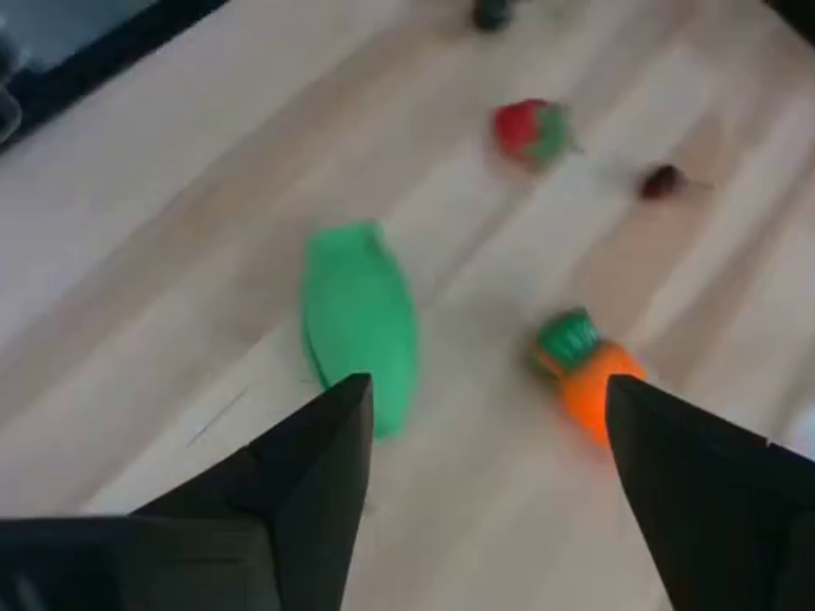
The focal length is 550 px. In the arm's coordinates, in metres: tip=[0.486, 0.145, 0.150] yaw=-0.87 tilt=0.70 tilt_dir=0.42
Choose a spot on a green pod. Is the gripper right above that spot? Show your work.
Green pod: pixel (360, 323)
Where the gripper would land: (403, 442)
Offset right in the image: about -0.024 m
Offset up in the image: about 0.044 m
Image right, in the arm's axes = (cos(yaw), sin(yaw)) = (cos(-0.87), sin(-0.87)) = (0.645, -0.764)
Image up, in the arm's axes = (-sin(yaw), cos(yaw)) = (0.764, 0.645)
Move = offset right * image right + offset up * image up = -0.024 * (0.645, -0.764) + 0.044 * (0.764, 0.645) = (0.018, 0.047) m
Target = tip + move = (0.486, 0.145) + (0.018, 0.047) = (0.504, 0.192) m
Length of the move = sqrt(0.018^2 + 0.047^2) = 0.050 m
Lined up (within 0.02 m)? 0.050 >= 0.02, so no
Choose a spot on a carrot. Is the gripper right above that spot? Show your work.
Carrot: pixel (586, 367)
Where the gripper would land: (403, 442)
Offset right in the image: about 0.073 m
Offset up in the image: about 0.031 m
Image right, in the arm's axes = (cos(yaw), sin(yaw)) = (cos(-0.87), sin(-0.87)) = (0.645, -0.764)
Image up, in the arm's axes = (-sin(yaw), cos(yaw)) = (0.764, 0.645)
Move = offset right * image right + offset up * image up = 0.073 * (0.645, -0.764) + 0.031 * (0.764, 0.645) = (0.071, -0.036) m
Target = tip + move = (0.486, 0.145) + (0.071, -0.036) = (0.557, 0.109) m
Length of the move = sqrt(0.071^2 + (-0.036)^2) = 0.080 m
Lined up (within 0.02 m)? 0.080 >= 0.02, so no
